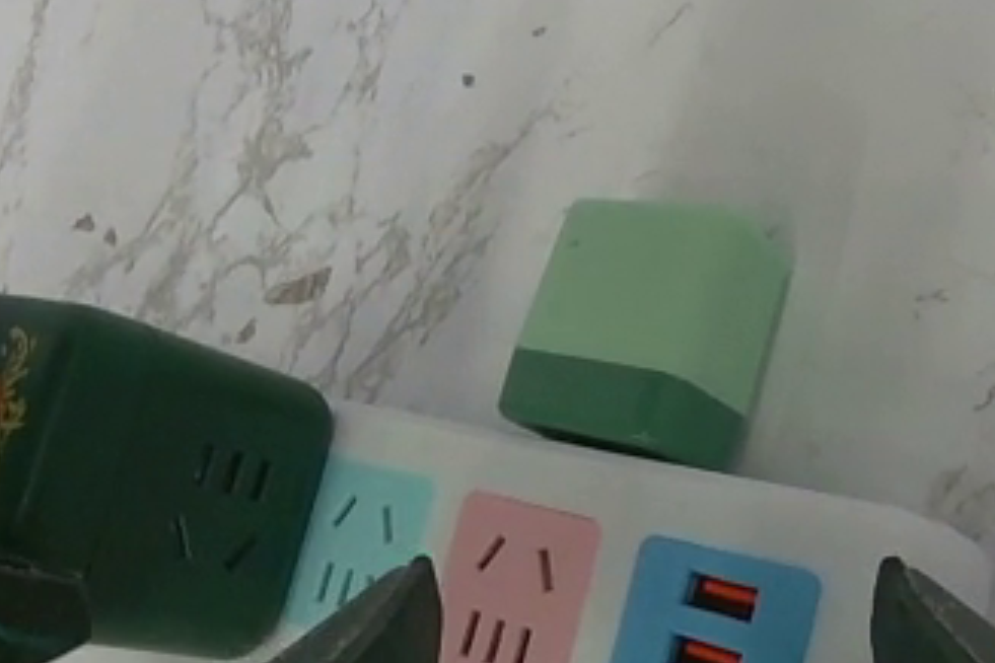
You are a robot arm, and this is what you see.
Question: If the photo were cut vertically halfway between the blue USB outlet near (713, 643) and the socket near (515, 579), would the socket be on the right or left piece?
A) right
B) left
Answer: B

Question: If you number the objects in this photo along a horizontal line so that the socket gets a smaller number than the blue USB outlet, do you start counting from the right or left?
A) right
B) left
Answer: B

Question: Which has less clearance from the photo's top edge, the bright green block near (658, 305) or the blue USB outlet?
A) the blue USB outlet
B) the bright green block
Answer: B

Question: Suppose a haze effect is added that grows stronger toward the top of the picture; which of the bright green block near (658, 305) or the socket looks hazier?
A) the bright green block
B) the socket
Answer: A

